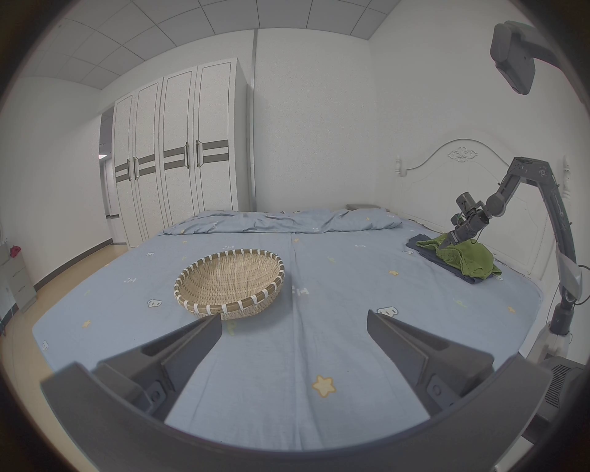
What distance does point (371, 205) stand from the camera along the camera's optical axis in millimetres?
1881

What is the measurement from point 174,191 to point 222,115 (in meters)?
0.83

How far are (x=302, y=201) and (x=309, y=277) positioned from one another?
1.54m

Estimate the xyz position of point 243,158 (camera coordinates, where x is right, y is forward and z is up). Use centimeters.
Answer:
(-53.3, 150.6, 80.6)

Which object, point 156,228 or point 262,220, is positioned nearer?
point 262,220

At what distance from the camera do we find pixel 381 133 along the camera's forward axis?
1.56m

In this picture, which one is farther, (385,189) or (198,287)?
(385,189)

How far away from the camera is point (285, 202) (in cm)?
190.2

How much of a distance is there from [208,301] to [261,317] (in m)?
0.14

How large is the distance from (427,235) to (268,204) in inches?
64.04

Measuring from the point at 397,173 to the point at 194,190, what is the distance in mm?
1952

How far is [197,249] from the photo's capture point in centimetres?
66.3

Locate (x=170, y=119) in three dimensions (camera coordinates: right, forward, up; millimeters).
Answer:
(-1168, 1033, 1099)

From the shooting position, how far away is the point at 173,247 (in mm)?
695

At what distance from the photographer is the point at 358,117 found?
5.256 ft

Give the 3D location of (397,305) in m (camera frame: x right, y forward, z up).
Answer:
(0.259, 0.342, -0.174)

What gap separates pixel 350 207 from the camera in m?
1.81

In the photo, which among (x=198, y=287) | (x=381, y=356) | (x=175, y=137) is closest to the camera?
(x=381, y=356)

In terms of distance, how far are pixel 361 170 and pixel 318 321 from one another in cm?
198.7

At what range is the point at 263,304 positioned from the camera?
0.30 meters

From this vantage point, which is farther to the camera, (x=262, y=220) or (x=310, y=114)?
(x=310, y=114)

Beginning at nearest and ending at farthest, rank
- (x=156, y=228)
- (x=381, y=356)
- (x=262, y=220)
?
(x=381, y=356) < (x=262, y=220) < (x=156, y=228)

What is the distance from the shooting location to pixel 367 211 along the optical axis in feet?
3.68
